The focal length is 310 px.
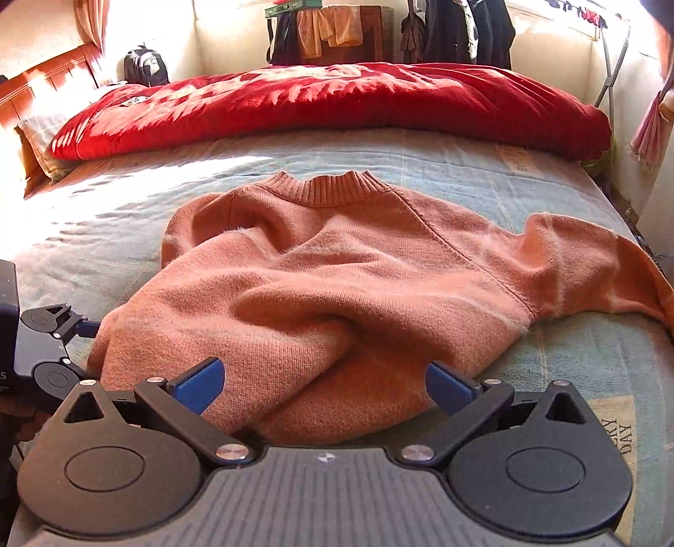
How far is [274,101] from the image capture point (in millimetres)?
615

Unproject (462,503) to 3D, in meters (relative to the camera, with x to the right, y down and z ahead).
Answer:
(0.023, 0.036, 0.041)

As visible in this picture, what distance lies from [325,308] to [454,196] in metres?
0.329

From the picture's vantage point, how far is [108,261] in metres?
0.396

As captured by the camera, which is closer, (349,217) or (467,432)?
(467,432)

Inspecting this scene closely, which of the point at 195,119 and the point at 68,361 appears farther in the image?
the point at 195,119

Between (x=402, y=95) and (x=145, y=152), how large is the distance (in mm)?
712

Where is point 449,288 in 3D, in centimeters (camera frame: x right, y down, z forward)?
(10.9, -0.1, 26.5)

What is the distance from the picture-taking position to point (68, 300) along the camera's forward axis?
1.146 feet

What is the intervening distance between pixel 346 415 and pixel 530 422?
0.460 feet

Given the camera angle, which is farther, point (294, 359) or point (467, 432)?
point (294, 359)

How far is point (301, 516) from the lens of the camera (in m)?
0.040

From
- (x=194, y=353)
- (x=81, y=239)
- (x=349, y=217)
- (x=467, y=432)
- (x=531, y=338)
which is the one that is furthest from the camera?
(x=81, y=239)

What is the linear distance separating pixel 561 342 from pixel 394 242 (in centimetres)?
21.7

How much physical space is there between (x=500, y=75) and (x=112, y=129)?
1134mm

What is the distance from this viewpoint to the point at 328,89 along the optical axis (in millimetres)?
605

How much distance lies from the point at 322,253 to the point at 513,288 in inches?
7.91

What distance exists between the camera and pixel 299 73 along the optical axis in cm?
78.8

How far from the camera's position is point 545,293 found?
26.4 cm

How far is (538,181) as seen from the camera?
0.462 meters

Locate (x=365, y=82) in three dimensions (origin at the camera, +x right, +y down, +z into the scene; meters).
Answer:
(0.085, -0.467, 0.593)

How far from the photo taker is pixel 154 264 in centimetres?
37.4

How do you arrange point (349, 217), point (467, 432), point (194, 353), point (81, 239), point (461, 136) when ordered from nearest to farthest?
point (467, 432) < point (194, 353) < point (349, 217) < point (81, 239) < point (461, 136)
